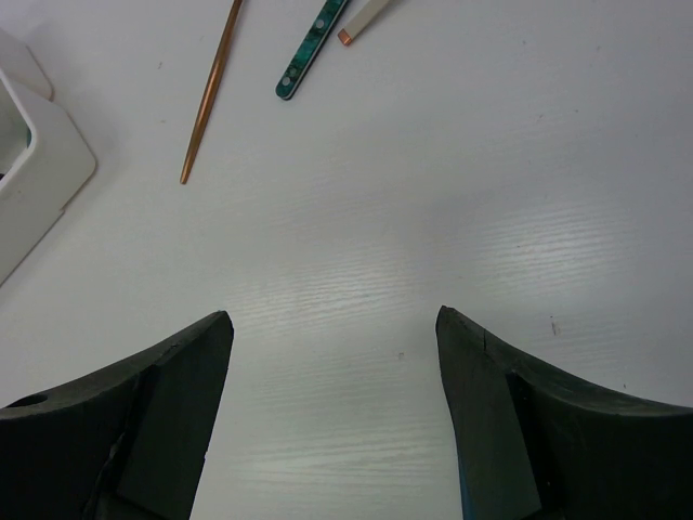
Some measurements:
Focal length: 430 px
Query: In this picture, how far from the camera is the spot at pixel (x=375, y=399)?
Result: About 27.5 centimetres
Query: Looking at this photo, what's the depth of the spot at pixel (x=12, y=235)?
Result: About 36.1 centimetres
Query: Give me the depth of the spot at pixel (x=448, y=177).
Result: About 27.3 centimetres
Query: Estimate how far from the lens the spot at pixel (x=412, y=381) is.
Result: About 26.9 centimetres
Query: What's the camera depth reading for the spot at pixel (x=531, y=172)?
Result: About 25.7 centimetres
Query: How far off is the spot at pixel (x=530, y=43) from whoever took this picture?
Result: About 26.3 centimetres
Query: What distance is the spot at pixel (x=394, y=207) from the camera at?
Result: About 28.3 centimetres
